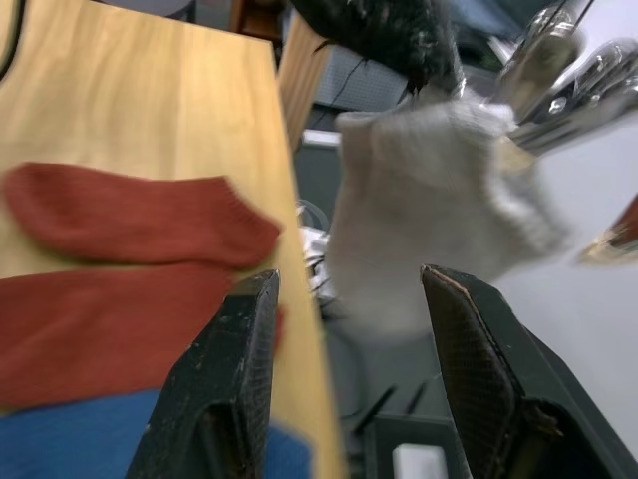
> Say the depth of the red socks at (130, 225).
roughly 0.293 m
> How far off is the spot at pixel (499, 344) from whoever took this picture?
roughly 0.065 m
> What's the depth of the spot at pixel (266, 415) in this frame?
roughly 0.077 m
> Quick one: how much further out is the spot at pixel (85, 27) than the spot at pixel (47, 211)?
roughly 0.170 m
